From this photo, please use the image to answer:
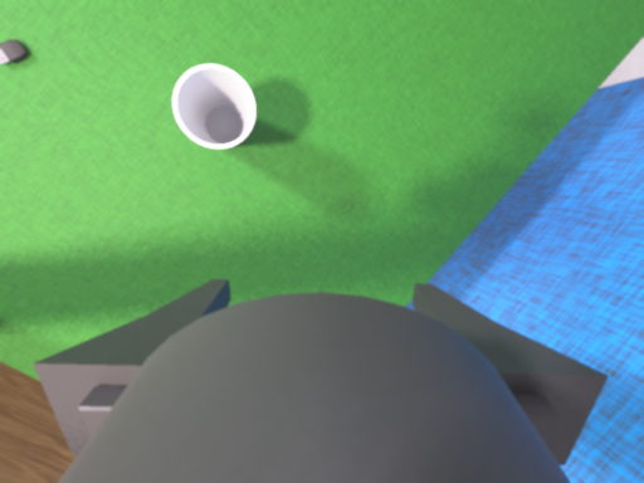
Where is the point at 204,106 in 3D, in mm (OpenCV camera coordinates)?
(-130, -150, 346)

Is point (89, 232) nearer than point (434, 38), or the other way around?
point (89, 232)

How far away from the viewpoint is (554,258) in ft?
1.708

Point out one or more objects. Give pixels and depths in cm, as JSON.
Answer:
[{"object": "plug", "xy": [11, 52], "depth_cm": 31.8}, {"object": "cup", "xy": [214, 106], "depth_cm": 36.6}]

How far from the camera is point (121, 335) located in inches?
3.12

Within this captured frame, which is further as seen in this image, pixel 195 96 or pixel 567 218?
pixel 567 218

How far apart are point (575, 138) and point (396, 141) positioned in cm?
50.4

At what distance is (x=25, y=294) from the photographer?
14.55 inches

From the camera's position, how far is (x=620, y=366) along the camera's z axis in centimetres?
36.4

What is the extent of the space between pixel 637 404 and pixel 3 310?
0.717 m

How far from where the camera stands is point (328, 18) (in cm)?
38.4

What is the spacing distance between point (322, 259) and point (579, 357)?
1.160ft

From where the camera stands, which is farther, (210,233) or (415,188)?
(415,188)

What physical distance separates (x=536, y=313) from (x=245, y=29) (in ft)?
1.849

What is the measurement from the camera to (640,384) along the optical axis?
341mm

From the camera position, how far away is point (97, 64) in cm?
34.1

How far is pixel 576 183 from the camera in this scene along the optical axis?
1.932 feet

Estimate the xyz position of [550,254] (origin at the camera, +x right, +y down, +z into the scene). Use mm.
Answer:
(387, 22, 531)
